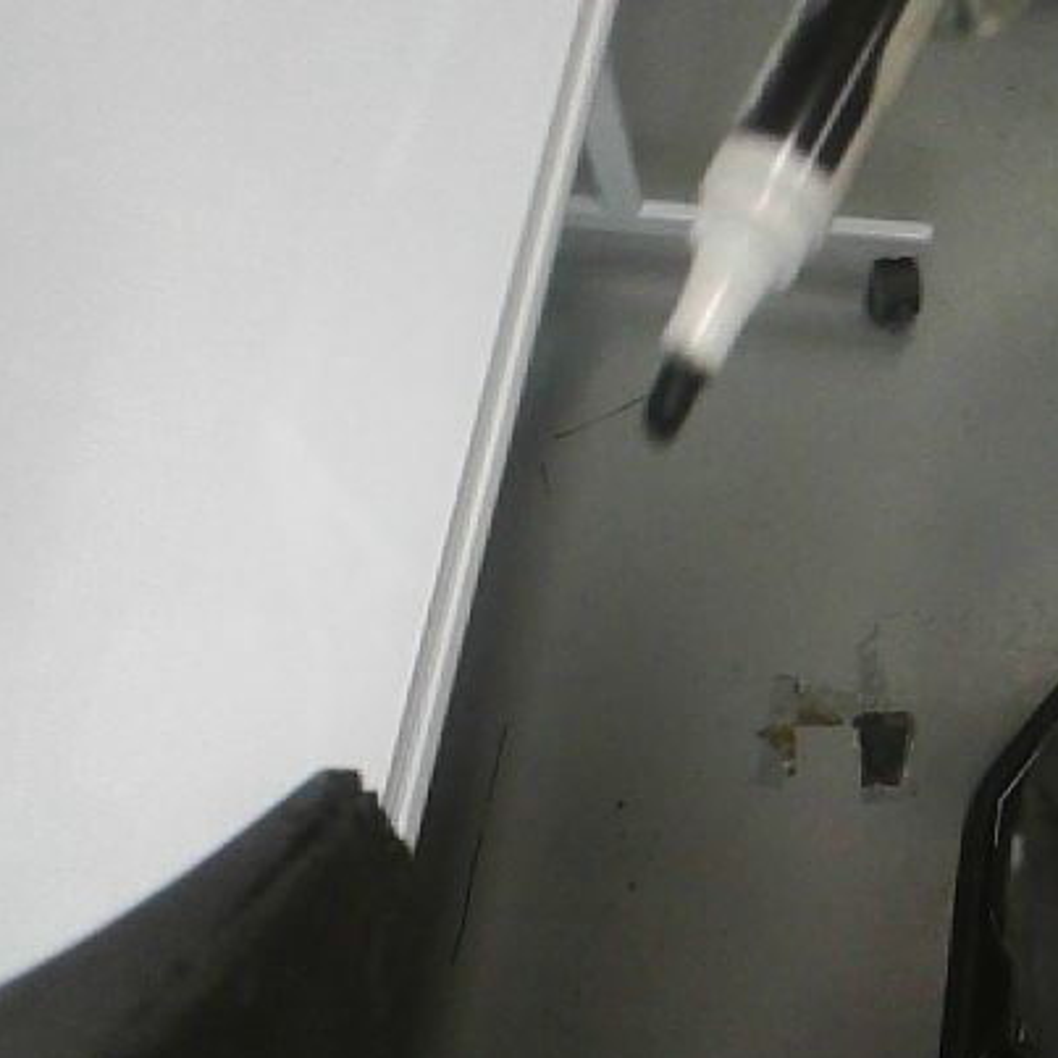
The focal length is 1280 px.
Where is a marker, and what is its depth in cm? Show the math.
Position in the image: (778, 171)
Edge pixels: (708, 173), (825, 233)
Apparent span = √((825 - 708)² + (233 - 173)²) = 131 px
Physical span ≈ 1.4 cm
Distance from the camera = focal length · physical span / apparent span = 1280 · 1.4 / 131 = 13.7 cm
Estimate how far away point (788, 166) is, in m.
0.135
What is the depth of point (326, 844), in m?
0.101
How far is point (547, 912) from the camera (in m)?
1.077
